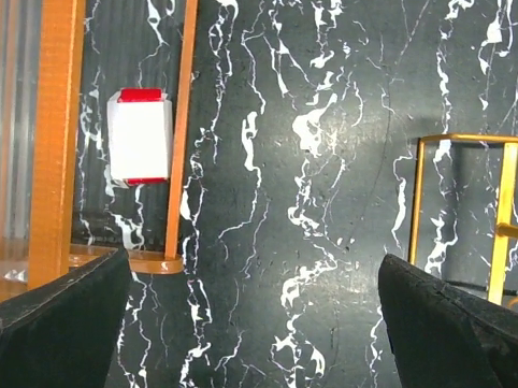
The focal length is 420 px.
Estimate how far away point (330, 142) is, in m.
0.380
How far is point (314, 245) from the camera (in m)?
0.390
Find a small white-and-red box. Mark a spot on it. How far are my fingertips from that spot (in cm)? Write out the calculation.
Where the fingertips would meet: pixel (251, 261), depth ≈ 14.9 cm
Small white-and-red box: pixel (139, 113), depth ≈ 35.4 cm
Ahead = object depth - fingertip depth = 35.4 - 14.9 = 20.5 cm
Right of the fingertips ≈ -9.7 cm
Down from the fingertips ≈ -9.9 cm
Distance = sqrt(ahead^2 + right^2 + down^2) = sqrt(20.5^2 + (-9.7)^2 + (-9.9)^2) = 24.7 cm
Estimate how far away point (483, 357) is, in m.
0.079
